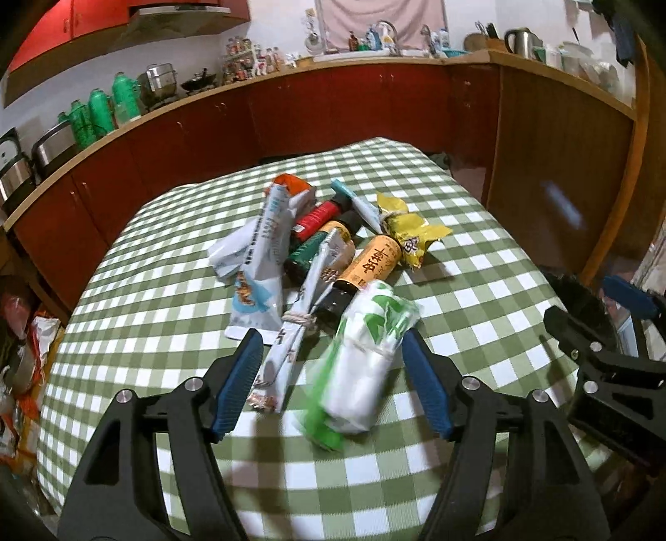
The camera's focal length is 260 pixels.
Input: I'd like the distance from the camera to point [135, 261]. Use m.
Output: 0.243 m from the camera.
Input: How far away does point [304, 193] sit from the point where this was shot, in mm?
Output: Depth: 200 mm.
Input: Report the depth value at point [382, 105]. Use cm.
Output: Roughly 144.7 cm from the viewpoint.
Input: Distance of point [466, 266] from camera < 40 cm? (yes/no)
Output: Yes
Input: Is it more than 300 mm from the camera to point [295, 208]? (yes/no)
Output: No
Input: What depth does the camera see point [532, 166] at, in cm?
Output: 54.6 cm or so.
